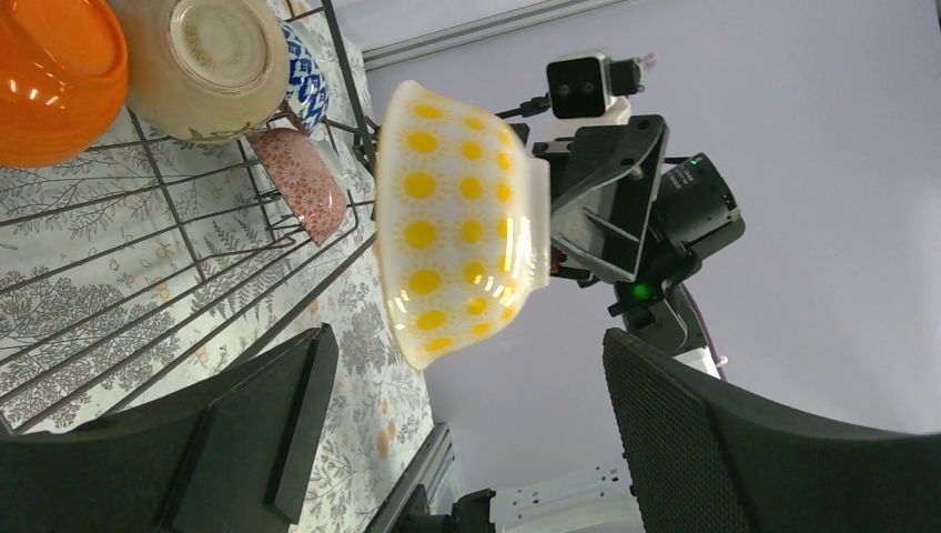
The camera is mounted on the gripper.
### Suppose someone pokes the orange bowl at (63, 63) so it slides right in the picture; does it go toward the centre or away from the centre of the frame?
toward the centre

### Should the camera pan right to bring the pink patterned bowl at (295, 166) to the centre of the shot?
no

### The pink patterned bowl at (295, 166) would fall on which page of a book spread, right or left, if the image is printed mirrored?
right

